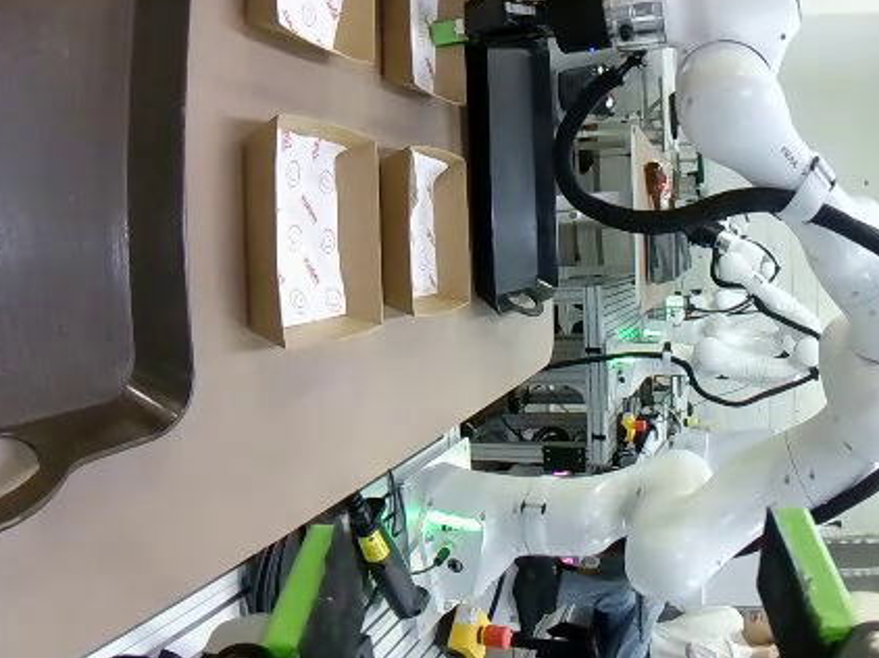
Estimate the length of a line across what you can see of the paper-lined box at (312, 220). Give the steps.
True size ≈ 15.6 cm
Edge pixels: (309, 120), (317, 343)
Size in pixels = √((317 − 309)² + (343 − 120)²) = 223 px
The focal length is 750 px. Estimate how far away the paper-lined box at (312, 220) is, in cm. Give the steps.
Depth = focal length × true size / size in pixels = 750 × 15.6 / 223 = 52.5 cm
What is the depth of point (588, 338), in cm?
254.6
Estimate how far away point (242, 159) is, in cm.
44.1
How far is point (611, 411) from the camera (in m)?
2.555
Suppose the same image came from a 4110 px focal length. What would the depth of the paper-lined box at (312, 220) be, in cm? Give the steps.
Depth = focal length × true size / size in pixels = 4110 × 15.6 / 223 = 287.5 cm
